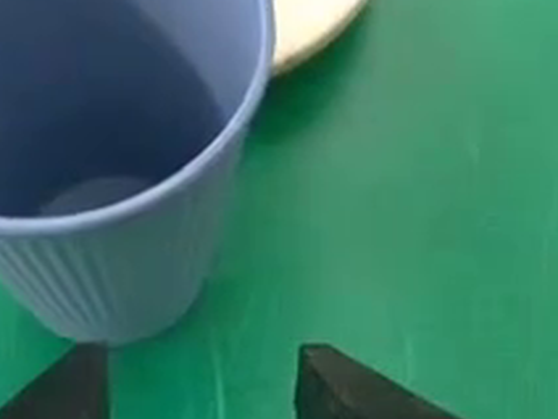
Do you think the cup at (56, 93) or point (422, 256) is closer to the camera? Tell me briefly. Looks like the cup at (56, 93).
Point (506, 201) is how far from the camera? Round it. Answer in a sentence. The camera is 27 cm from point (506, 201).
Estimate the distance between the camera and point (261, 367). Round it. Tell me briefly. 24 cm.
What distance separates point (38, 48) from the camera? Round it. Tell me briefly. Approximately 21 cm.
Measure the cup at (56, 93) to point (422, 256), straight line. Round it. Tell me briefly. Best guess: 11 cm.
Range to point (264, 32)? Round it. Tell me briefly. Maybe 16 cm.
